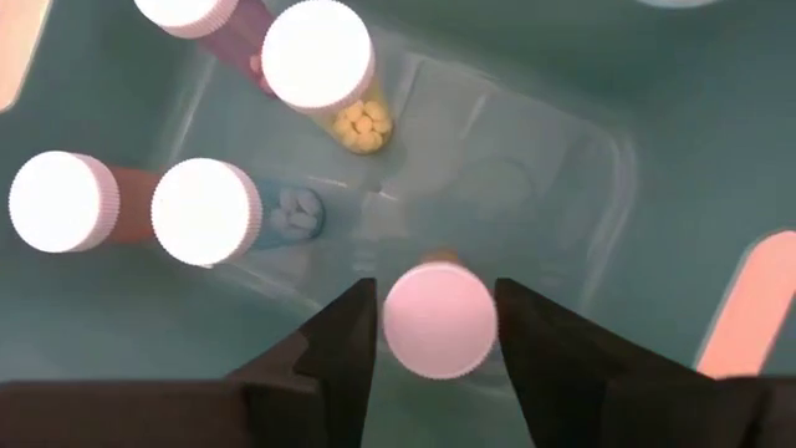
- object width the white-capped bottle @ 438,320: 2.7 centimeters
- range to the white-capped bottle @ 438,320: 9.2 centimeters
